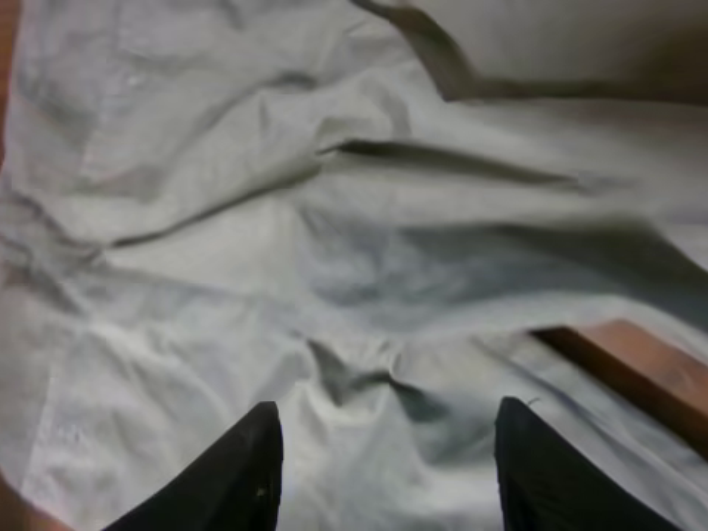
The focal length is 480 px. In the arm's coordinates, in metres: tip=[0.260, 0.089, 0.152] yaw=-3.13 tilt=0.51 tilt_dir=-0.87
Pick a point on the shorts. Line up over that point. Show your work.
Shorts: pixel (286, 221)
Going straight down, the gripper lands at: (492, 319)
Gap right in the image ≈ -0.121 m
Gap up in the image ≈ 0.051 m
Image right, in the arm's axes = (cos(yaw), sin(yaw)) = (cos(-3.13), sin(-3.13)) = (-1.000, -0.012)
Image up, in the arm's axes = (-sin(yaw), cos(yaw)) = (0.012, -1.000)
Move = gap right * image right + gap up * image up = -0.121 * (-1.000, -0.012) + 0.051 * (0.012, -1.000) = (0.122, -0.050) m
New position = tip + move = (0.260, 0.089) + (0.122, -0.050) = (0.382, 0.039) m
Length of the move = sqrt(0.122^2 + (-0.050)^2) = 0.132 m
Lined up before the move (within 0.02 m)? 0.132 >= 0.02, so no
